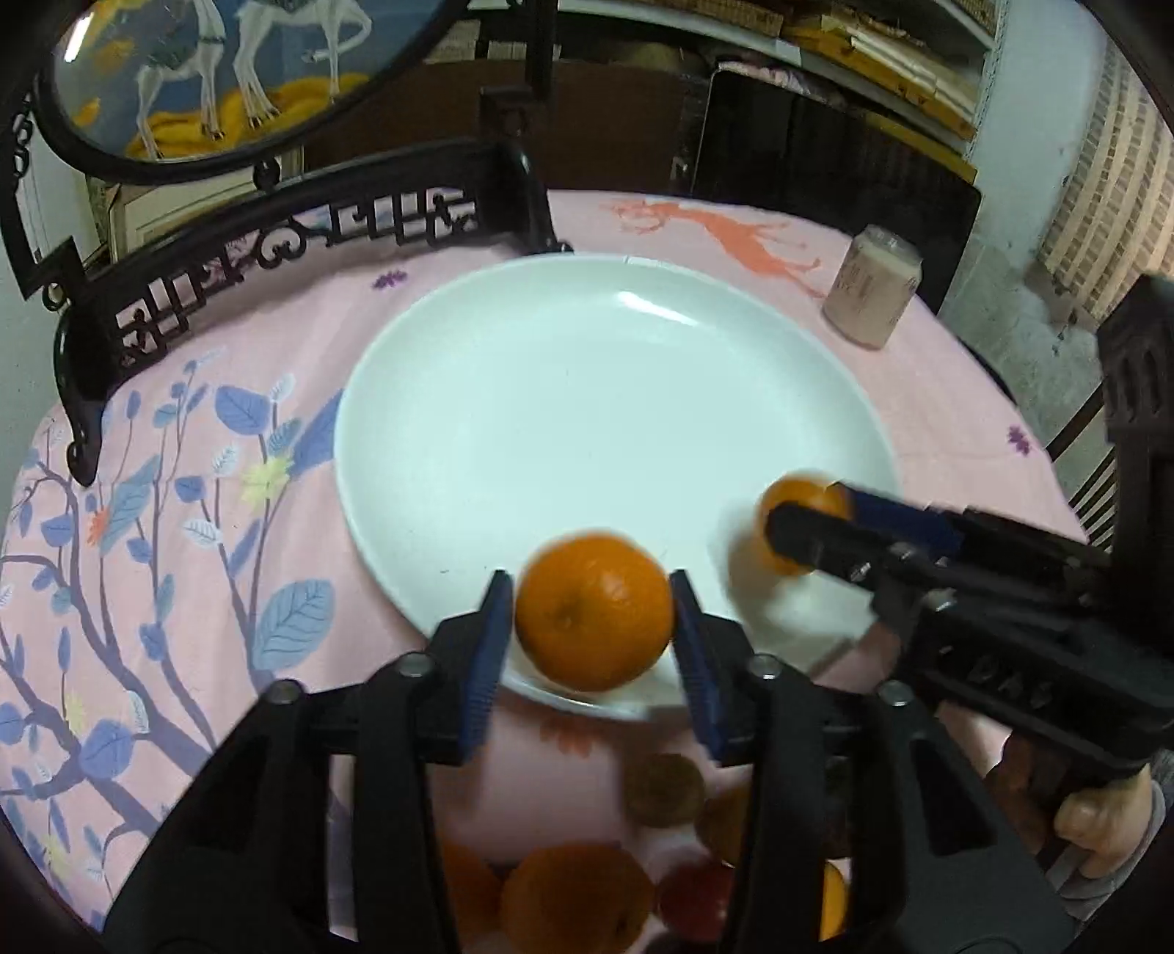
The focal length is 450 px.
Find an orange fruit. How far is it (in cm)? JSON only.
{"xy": [593, 617], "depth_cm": 9.2}
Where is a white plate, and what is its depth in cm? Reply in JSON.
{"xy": [544, 398], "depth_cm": 21.7}
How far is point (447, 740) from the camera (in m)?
0.062
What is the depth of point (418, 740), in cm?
6.1
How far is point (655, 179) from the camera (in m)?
0.883
